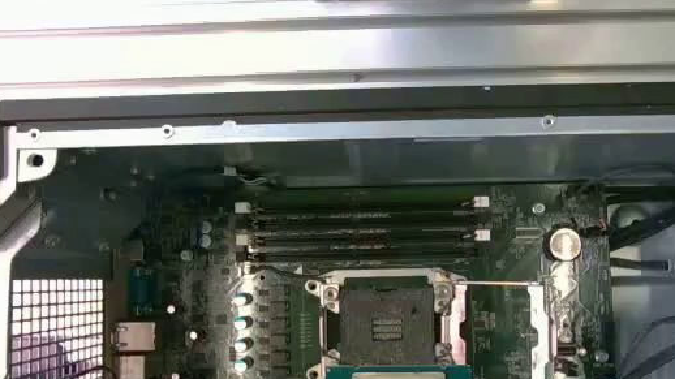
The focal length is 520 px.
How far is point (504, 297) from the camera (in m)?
0.328
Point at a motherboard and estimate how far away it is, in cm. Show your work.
Pixel: (267, 287)
Edges: (123, 335), (613, 335)
Apparent span = 613 - 123 = 490 px
Real span ≈ 29.9 cm
Distance from the camera = focal length · real span / apparent span = 520 · 29.9 / 490 = 31.7 cm
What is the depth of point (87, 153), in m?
0.226
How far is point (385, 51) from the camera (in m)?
0.367
